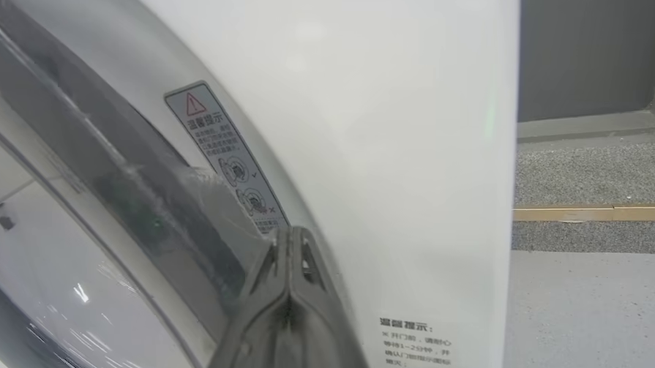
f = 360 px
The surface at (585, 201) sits 85cm from the camera.
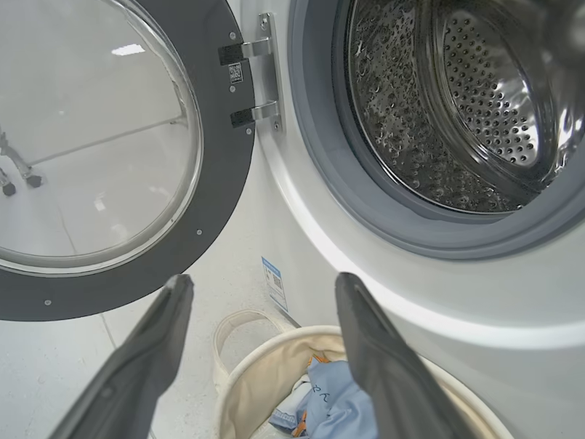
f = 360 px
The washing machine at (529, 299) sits 32cm from the camera.
